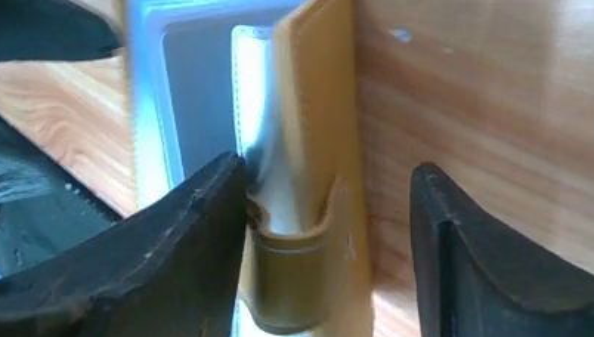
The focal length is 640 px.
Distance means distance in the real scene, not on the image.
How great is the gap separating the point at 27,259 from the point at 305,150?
1.111 ft

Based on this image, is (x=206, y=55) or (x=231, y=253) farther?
(x=206, y=55)

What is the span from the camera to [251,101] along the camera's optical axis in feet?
0.447

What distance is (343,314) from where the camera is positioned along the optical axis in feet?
0.556

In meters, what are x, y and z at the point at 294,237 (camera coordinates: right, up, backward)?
(0.000, -0.015, -0.141)

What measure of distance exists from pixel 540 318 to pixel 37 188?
0.493 ft

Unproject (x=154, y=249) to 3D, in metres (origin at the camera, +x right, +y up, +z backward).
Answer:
(-0.020, -0.011, -0.093)

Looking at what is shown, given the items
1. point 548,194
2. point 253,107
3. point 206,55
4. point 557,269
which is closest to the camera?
point 557,269

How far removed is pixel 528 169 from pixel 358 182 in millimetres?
53

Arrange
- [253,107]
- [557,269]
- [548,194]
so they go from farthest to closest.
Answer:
[548,194], [253,107], [557,269]

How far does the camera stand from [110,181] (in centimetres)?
32.7

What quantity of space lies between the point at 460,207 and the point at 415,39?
0.262ft

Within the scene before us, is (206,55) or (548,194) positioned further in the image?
(206,55)

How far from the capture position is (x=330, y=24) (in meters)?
0.162

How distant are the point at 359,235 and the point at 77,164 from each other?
207 millimetres

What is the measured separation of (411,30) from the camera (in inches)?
6.82

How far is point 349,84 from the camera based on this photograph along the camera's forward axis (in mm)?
182

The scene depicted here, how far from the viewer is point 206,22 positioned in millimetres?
176

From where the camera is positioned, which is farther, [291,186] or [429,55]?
[429,55]

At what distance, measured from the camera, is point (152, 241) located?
0.096 m

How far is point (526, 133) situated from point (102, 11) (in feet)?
0.673

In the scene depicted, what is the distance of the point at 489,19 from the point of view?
6.10 inches

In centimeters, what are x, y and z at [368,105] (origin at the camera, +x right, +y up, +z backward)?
(2.2, 1.9, -19.2)
